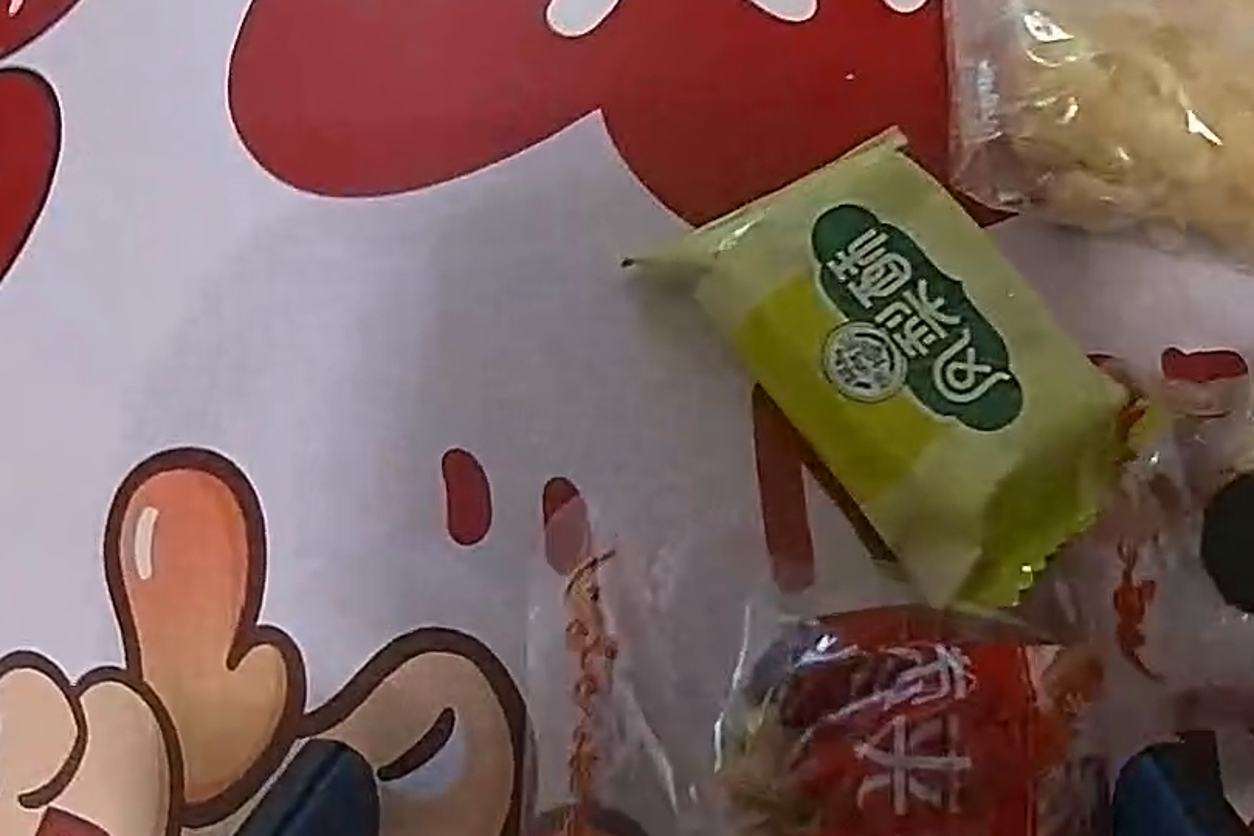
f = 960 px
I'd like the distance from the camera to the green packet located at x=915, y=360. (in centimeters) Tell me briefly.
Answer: The range from the camera to the green packet located at x=915, y=360 is 12.6 cm.
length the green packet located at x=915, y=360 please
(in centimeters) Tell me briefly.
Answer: Judging from the image, the green packet located at x=915, y=360 is about 6.3 cm long.
